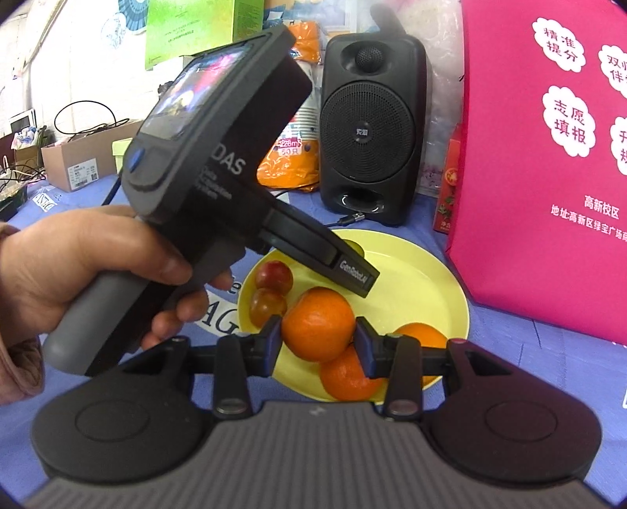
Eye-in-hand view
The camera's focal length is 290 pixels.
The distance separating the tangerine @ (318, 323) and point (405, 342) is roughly 44 millimetres.
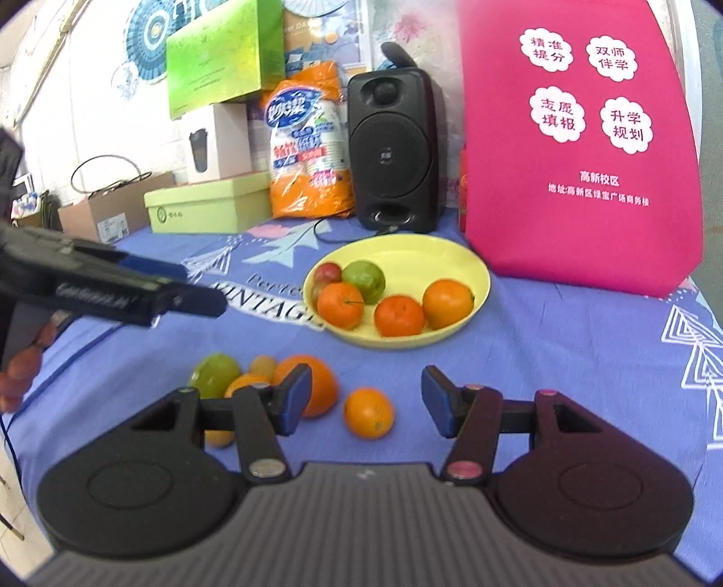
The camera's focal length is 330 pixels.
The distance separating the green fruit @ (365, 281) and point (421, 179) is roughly 194 millimetres.
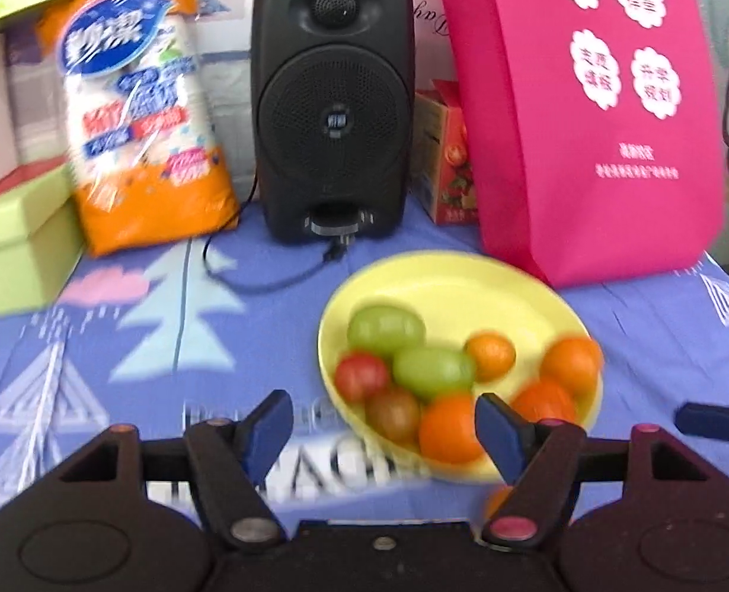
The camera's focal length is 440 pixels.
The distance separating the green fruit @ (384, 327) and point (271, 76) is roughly 203 millimetres.
